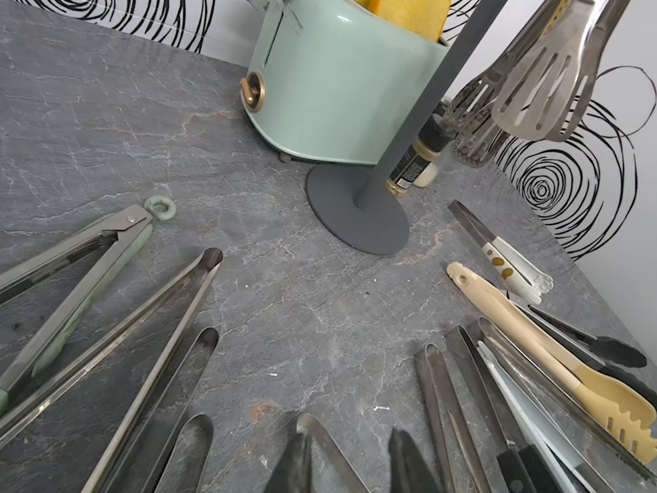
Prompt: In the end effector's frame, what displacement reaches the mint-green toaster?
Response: The mint-green toaster is 0.5 cm left, 5.6 cm up and 33.0 cm forward.

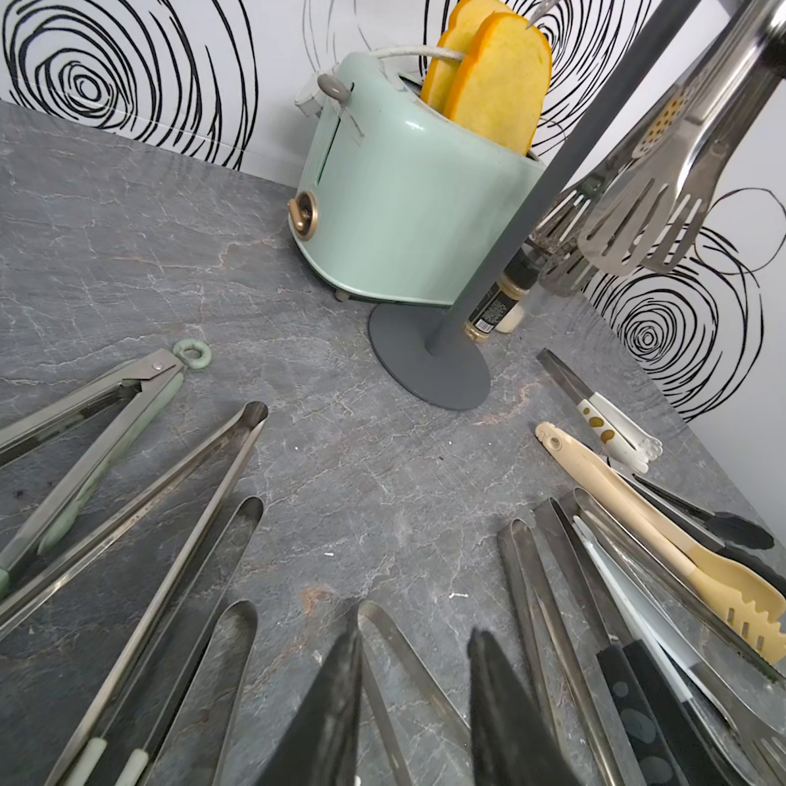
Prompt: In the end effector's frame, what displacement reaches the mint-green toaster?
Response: The mint-green toaster is 0.5 cm left, 5.6 cm up and 32.9 cm forward.

